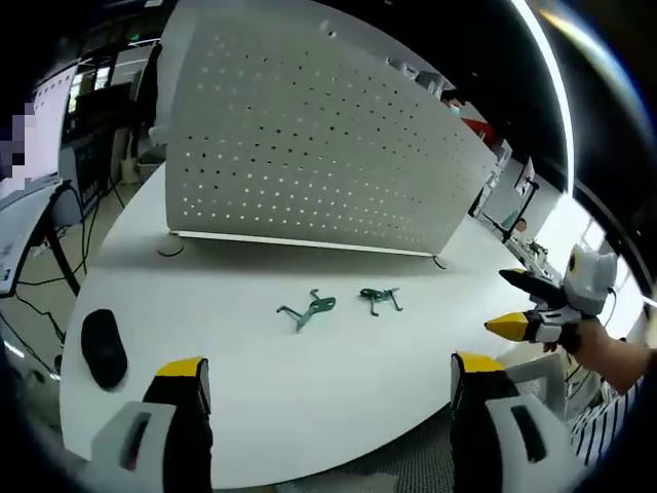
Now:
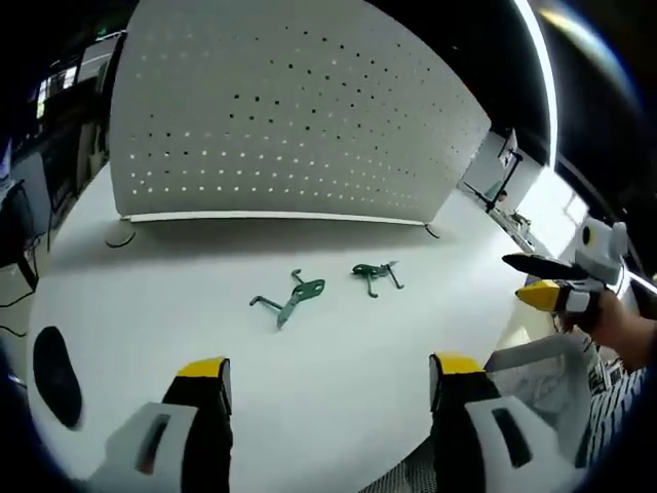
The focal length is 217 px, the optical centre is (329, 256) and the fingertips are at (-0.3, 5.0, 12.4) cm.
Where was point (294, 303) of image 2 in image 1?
[311, 313]
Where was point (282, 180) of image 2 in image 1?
[308, 214]
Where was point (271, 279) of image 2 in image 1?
[291, 295]
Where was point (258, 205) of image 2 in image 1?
[286, 233]
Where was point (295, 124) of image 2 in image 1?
[319, 171]
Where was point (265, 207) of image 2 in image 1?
[292, 236]
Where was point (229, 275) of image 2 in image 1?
[260, 288]
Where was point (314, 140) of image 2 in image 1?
[335, 183]
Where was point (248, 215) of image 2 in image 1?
[278, 241]
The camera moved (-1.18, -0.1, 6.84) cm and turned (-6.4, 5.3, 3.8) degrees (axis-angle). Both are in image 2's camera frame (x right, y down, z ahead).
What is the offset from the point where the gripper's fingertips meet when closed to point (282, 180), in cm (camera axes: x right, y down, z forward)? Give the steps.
Match in image 1: (308, 214)
Lens distortion: too large to triangulate
Depth: about 30.2 cm
Right of the camera: about -6.9 cm
Down from the camera: about -11.3 cm
From the fingertips = (right, down, depth) - fingertips = (-6.9, -11.3, 30.2) - (-0.3, 5.0, 12.4) = (-6.6, -16.3, 17.8) cm
Between the fingers? no
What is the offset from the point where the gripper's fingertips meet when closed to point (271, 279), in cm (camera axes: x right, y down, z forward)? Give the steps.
Match in image 1: (291, 295)
Lens distortion: small
Without the rotation = (291, 295) rotated by (6.4, -5.3, -3.8) degrees = (273, 274)
Disparity in y = 274 - 279 = -5 px, too small to triangulate
Depth: about 25.2 cm
Right of the camera: about -6.9 cm
Down from the camera: about 2.8 cm
From the fingertips = (right, down, depth) - fingertips = (-6.9, 2.8, 25.2) - (-0.3, 5.0, 12.4) = (-6.6, -2.2, 12.8) cm
Between the fingers? no
